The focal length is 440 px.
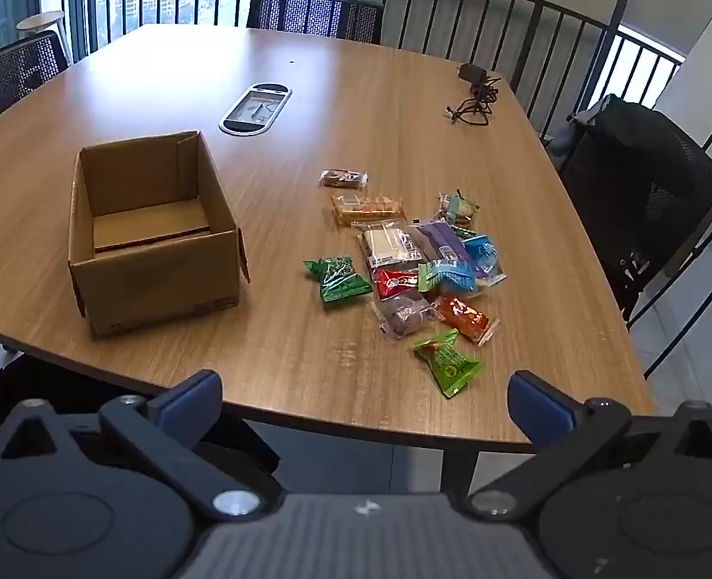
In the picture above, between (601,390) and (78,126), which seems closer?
(601,390)

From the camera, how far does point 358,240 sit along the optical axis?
546 mm

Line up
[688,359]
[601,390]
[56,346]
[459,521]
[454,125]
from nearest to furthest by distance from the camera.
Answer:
[459,521] → [56,346] → [601,390] → [454,125] → [688,359]

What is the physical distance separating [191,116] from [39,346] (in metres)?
0.52

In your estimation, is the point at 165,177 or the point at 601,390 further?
the point at 165,177

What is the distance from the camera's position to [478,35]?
1.79m

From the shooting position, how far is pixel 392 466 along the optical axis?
1124 mm

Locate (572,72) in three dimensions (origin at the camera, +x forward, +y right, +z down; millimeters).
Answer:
(1829, 1089, -1082)

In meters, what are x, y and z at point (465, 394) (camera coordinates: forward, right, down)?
(0.409, 0.105, 0.102)

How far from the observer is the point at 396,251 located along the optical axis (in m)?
0.51

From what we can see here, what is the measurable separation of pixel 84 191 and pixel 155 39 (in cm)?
91.9

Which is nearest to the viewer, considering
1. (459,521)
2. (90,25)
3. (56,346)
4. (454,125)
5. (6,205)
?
(459,521)

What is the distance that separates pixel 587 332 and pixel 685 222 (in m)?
0.64

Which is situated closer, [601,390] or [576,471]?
[576,471]

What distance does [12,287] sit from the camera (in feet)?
1.31

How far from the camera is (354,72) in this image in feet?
3.25

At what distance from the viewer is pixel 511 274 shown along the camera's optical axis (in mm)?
548

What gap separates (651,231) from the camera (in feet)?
3.01

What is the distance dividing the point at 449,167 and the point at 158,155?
469 mm

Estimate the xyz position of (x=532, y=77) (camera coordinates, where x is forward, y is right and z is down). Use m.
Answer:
(1.890, 0.876, -1.051)

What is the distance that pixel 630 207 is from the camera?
894 millimetres

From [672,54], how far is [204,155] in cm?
249.3

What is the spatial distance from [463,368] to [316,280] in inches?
7.36
